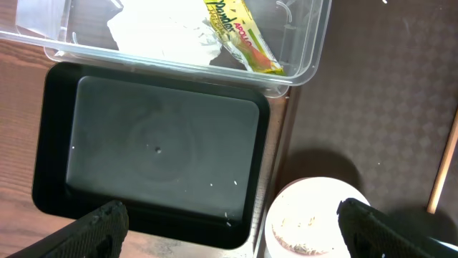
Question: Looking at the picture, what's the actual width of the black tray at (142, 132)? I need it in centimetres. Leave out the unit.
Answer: 19.5

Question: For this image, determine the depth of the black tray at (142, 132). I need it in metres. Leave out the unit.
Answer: 0.311

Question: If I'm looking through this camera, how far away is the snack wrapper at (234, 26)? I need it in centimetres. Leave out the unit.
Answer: 27.6

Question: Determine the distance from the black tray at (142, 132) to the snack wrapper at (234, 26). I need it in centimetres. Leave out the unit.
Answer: 18.0

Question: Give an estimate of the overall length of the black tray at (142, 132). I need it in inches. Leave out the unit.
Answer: 10.8

